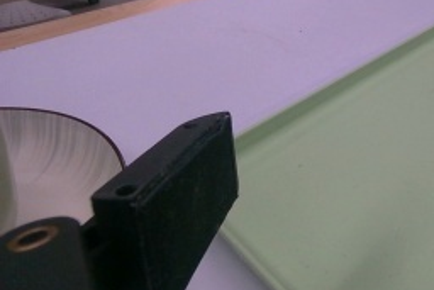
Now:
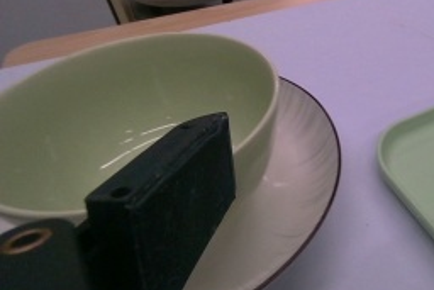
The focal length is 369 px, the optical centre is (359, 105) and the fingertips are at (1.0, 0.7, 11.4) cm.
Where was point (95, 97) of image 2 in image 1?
out of view
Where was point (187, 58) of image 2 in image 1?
out of view
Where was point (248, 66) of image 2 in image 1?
out of view
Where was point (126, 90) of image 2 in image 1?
out of view
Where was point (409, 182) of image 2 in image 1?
[242, 212]
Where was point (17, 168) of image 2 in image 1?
out of view
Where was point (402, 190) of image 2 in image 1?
[231, 224]
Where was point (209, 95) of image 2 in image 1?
out of view
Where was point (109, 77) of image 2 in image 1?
out of view
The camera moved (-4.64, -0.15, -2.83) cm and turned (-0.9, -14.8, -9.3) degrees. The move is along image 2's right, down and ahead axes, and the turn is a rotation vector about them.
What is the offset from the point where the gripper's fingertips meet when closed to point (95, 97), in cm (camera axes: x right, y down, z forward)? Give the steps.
Match in image 1: out of view, so can't triangulate
Depth by eye ≈ 19.2 cm
Right of the camera ≈ -13.9 cm
Down from the camera ≈ -0.4 cm
From the fingertips = (right, down, depth) − fingertips = (-13.9, -0.4, 19.2) − (1.0, 0.7, 11.4) = (-14.9, -1.1, 7.8) cm
Is that point where the fingertips would close? no
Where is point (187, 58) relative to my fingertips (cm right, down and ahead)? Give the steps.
Match in image 1: out of view, so can't triangulate
Depth by eye ≈ 20.6 cm
Right of the camera = (x − centre x) × depth ÷ focal length = (187 − 359) × 20.6 ÷ 369 = -9.6 cm
Down from the camera = (y − centre y) × depth ÷ focal length = (58 − 105) × 20.6 ÷ 369 = -2.6 cm
From the fingertips = (right, down, depth) − fingertips = (-9.6, -2.6, 20.6) − (1.0, 0.7, 11.4) = (-10.6, -3.3, 9.2) cm
Is that point where the fingertips would close? no
